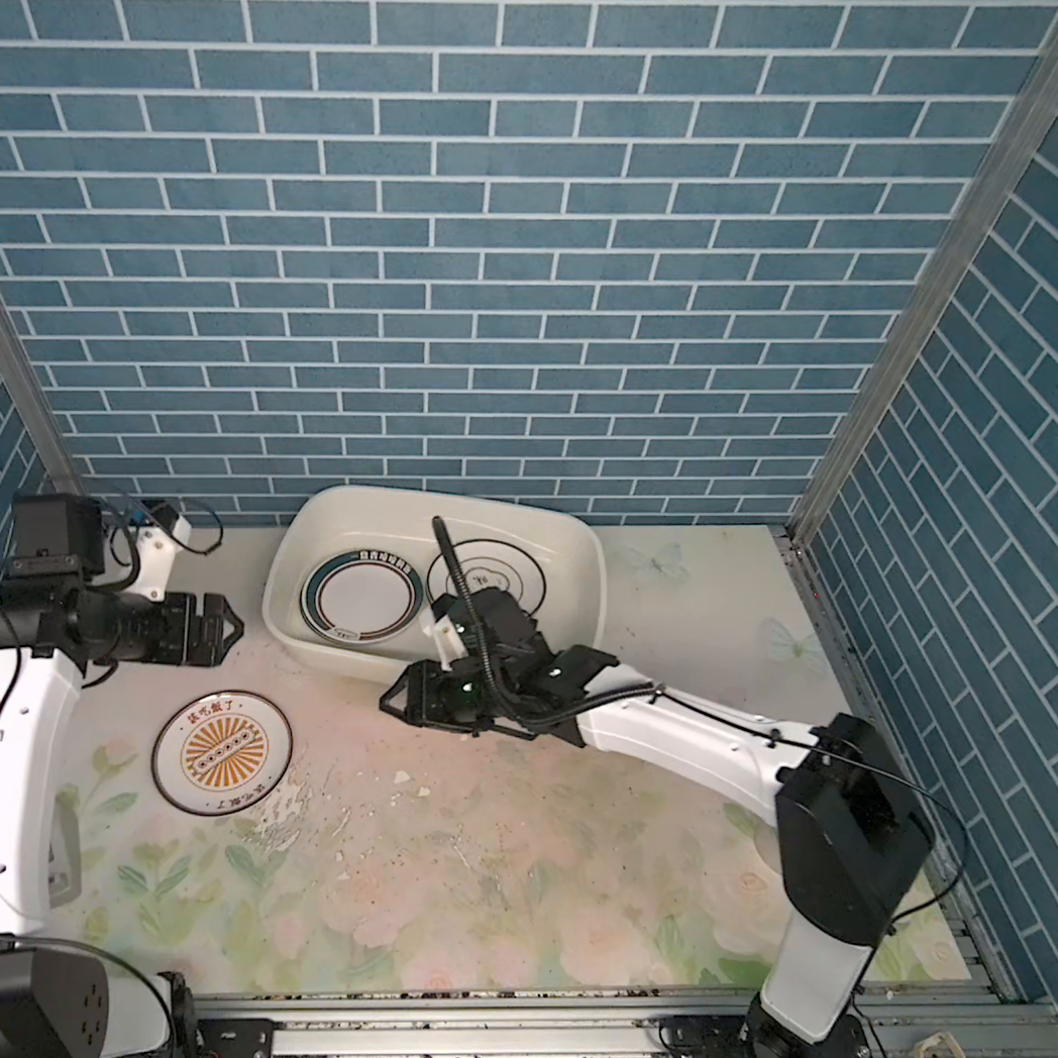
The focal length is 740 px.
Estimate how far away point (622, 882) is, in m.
0.876
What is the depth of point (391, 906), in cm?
85.1
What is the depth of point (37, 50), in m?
0.755
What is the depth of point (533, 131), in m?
0.812
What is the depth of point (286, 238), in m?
0.900
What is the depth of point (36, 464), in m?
1.109
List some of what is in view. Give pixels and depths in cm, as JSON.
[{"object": "rubber band loop", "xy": [931, 1038], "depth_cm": 74.5}]
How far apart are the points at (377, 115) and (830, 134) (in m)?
0.498
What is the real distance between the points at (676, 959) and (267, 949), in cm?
45.3
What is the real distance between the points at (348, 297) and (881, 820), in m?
0.811
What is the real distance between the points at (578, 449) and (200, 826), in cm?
76.1
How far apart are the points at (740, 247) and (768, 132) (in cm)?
12.6
